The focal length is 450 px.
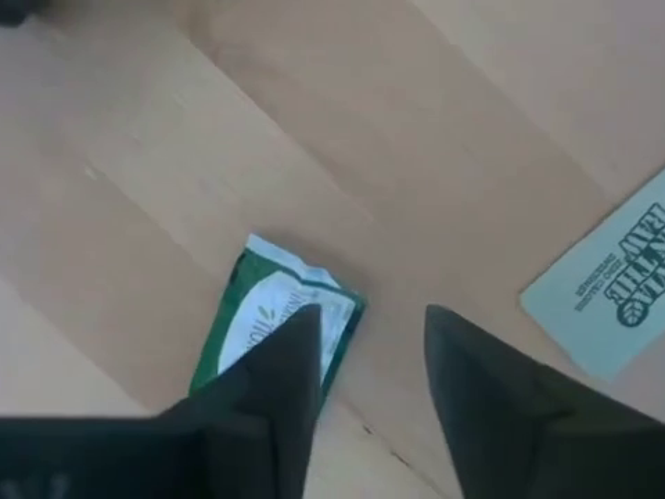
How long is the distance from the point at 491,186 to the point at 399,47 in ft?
0.147

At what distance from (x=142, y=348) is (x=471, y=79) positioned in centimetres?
12.4

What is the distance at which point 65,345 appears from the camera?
5.45 inches

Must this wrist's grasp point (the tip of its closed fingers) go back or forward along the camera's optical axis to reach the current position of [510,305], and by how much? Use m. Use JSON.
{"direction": "forward", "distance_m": 0.020}

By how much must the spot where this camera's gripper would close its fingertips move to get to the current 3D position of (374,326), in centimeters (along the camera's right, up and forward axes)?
(0.3, -0.4, 2.3)

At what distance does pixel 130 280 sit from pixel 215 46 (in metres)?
0.072

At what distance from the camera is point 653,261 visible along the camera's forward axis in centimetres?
12.5

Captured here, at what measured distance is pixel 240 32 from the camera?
0.395 feet

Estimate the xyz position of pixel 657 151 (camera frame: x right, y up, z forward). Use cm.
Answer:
(8.8, 2.6, 12.1)

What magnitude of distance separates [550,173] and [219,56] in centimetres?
9.6

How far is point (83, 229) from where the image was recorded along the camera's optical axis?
0.132 metres

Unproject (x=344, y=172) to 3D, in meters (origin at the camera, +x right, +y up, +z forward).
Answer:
(0.003, 0.021, 0.125)

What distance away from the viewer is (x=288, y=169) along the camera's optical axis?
12.6 centimetres

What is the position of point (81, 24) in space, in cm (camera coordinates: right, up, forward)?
(-7.0, 6.2, 12.2)

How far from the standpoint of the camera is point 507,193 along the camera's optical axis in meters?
0.124

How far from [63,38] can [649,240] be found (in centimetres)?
17.3

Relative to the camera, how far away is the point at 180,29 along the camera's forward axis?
121 mm

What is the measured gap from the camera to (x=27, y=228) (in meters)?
0.133

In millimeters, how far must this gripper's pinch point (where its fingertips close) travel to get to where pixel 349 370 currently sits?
31

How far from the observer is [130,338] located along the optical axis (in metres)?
0.137

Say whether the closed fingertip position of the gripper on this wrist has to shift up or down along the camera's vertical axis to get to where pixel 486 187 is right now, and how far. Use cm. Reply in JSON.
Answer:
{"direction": "up", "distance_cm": 3.6}

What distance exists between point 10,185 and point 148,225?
0.044 metres
